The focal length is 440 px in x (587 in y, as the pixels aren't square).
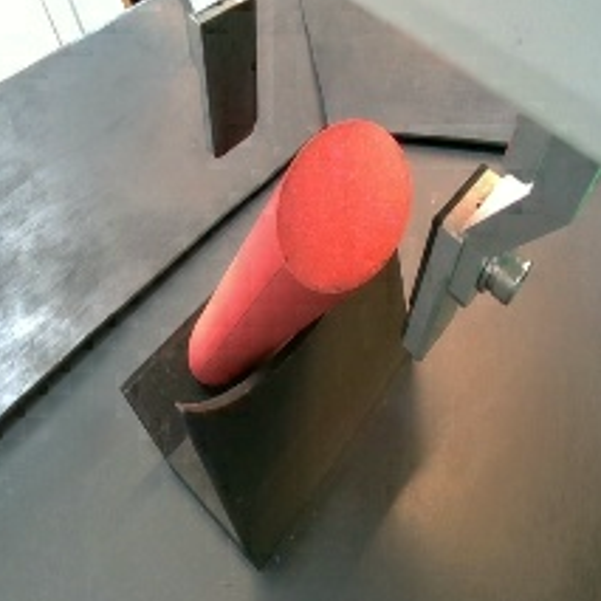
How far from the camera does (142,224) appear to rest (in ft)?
1.27

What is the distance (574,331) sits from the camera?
0.22 m

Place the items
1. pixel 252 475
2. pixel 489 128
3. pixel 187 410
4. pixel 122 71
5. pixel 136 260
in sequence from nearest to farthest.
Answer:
1. pixel 187 410
2. pixel 252 475
3. pixel 489 128
4. pixel 136 260
5. pixel 122 71

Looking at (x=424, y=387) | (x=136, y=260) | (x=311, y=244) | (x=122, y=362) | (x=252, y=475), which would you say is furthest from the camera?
(x=136, y=260)

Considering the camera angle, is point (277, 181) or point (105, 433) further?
point (277, 181)

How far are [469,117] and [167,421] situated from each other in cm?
29.1

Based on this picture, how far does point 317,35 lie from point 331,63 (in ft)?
0.13

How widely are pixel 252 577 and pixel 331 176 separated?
133 mm

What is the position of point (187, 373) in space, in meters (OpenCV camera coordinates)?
(-0.065, 0.032, 0.252)

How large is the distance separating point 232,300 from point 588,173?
0.382 ft

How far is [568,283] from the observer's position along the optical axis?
23.9 cm

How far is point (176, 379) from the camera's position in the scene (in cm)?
24.9

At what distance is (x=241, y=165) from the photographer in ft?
1.43

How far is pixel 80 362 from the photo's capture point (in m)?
0.34

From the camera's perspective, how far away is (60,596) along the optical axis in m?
0.21

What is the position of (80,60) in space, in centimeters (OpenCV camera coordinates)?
(-21.2, -17.3, 41.8)

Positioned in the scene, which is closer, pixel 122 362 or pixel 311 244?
pixel 311 244

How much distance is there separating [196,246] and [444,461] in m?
0.28

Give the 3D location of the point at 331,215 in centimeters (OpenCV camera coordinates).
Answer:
(0.9, -1.8, 12.8)

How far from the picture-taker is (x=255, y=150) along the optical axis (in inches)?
17.60

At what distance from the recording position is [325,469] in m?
0.21

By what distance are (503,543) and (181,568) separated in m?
0.14

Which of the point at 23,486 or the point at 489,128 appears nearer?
the point at 23,486
